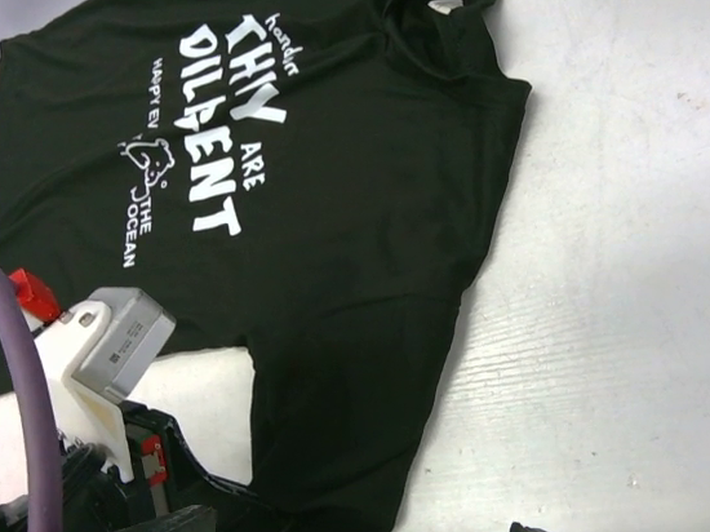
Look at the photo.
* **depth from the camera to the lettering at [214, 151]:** 0.37 meters
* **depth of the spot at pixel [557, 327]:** 0.26 meters
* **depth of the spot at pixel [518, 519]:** 0.25 meters
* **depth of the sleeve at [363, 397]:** 0.29 meters
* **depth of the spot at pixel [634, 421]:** 0.24 meters
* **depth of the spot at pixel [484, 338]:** 0.27 meters
